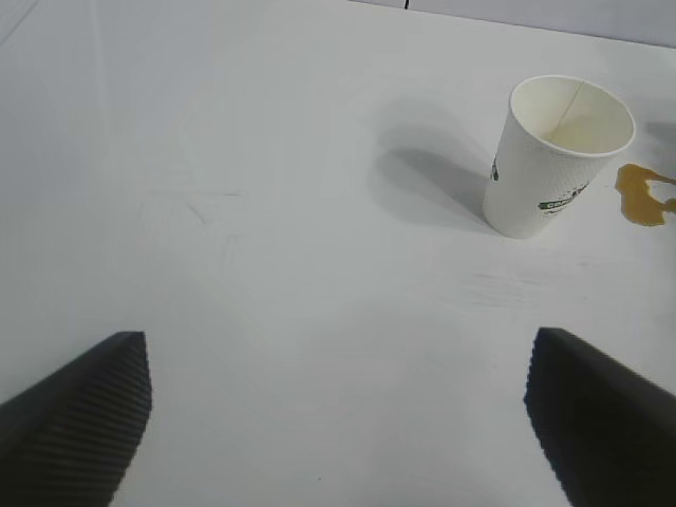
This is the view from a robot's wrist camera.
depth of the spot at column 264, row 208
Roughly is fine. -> 472 millimeters
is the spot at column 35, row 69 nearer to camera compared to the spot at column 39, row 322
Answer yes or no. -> No
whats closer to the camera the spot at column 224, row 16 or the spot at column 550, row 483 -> The spot at column 550, row 483
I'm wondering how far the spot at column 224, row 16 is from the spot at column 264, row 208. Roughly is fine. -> 304 millimeters
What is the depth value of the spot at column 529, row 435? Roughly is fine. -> 370 millimeters
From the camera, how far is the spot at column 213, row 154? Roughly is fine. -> 506 millimeters
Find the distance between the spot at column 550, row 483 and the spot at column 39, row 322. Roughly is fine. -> 363 millimeters
